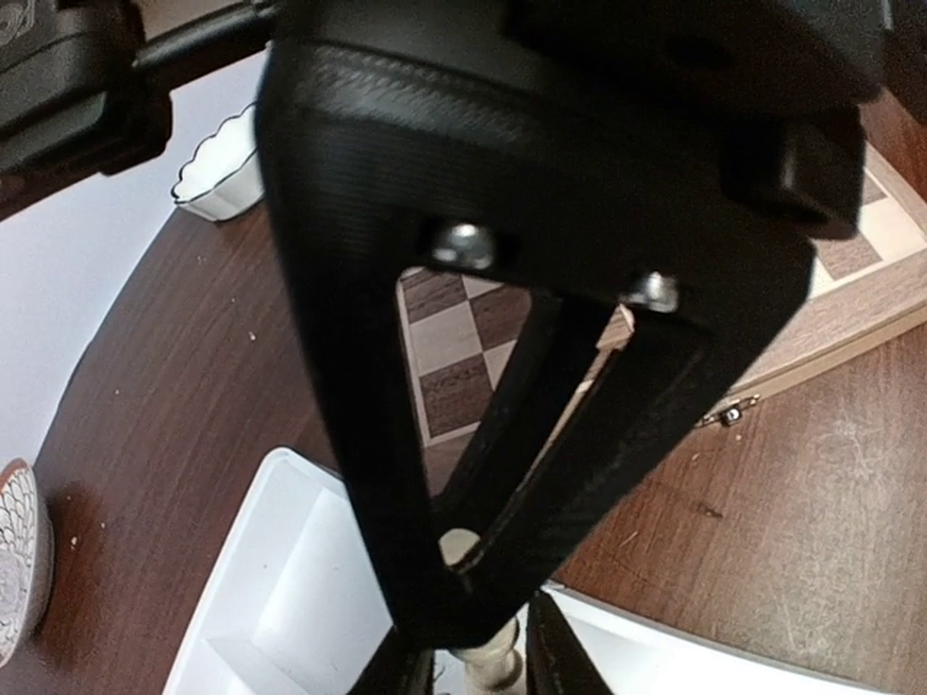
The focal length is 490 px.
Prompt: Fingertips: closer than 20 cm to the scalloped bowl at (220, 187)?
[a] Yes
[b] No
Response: b

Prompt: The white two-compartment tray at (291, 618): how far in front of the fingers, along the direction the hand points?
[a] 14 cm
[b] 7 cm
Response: b

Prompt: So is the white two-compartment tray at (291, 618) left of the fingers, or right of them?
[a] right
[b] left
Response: b

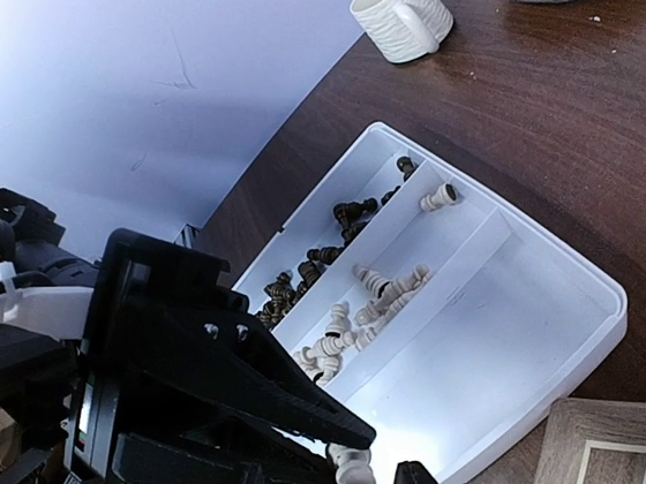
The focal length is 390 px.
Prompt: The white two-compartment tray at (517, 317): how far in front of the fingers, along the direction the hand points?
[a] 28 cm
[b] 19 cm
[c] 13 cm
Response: c

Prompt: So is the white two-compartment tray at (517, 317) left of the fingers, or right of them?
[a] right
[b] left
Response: a

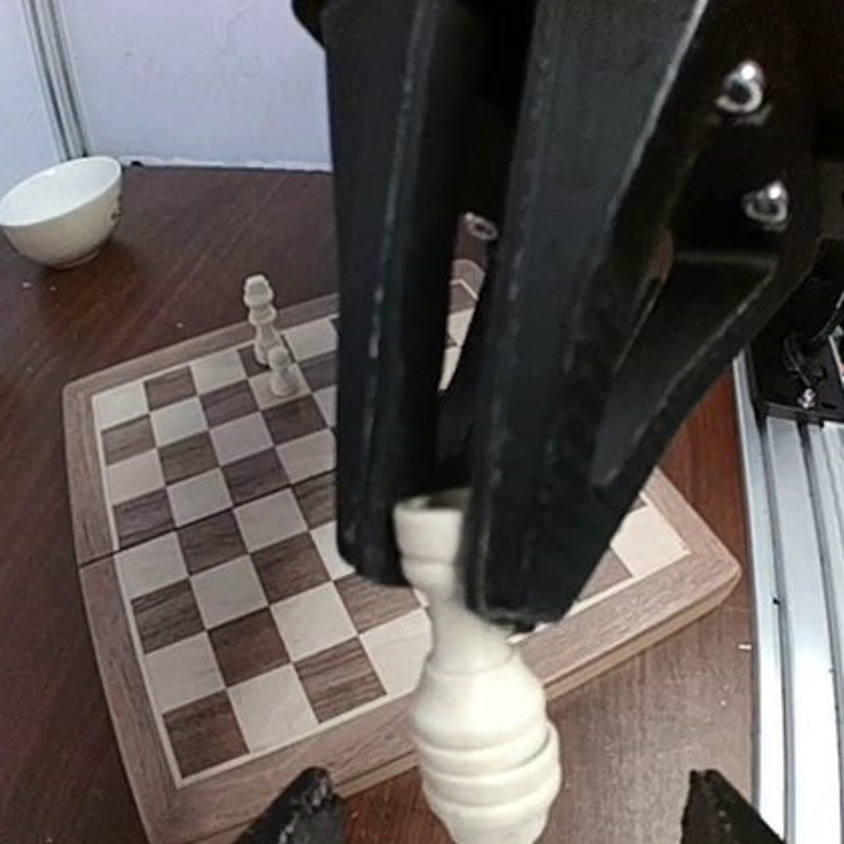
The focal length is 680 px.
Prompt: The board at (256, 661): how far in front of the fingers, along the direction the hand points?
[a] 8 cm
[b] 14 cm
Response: b

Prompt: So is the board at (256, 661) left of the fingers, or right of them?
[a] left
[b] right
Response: a

